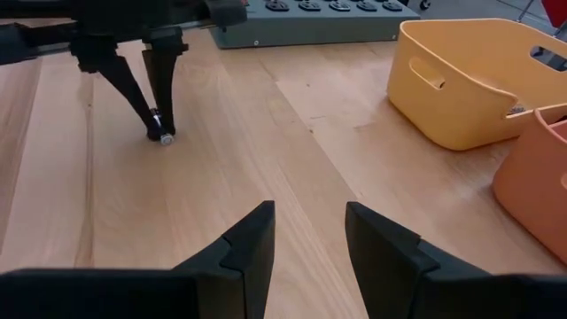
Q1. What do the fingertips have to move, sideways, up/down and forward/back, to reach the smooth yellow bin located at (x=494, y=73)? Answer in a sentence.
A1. The end effector reaches the smooth yellow bin located at (x=494, y=73) with its fingertips after moving 26.8 cm to the right, 3.1 cm up and 30.0 cm forward.

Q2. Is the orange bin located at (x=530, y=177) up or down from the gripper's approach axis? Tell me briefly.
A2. Go down.

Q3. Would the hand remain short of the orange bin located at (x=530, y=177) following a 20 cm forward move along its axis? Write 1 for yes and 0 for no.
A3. 0

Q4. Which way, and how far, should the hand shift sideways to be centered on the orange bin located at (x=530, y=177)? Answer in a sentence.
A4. The left-right offset of the orange bin located at (x=530, y=177) with respect to the end effector is 16.8 cm to the right.

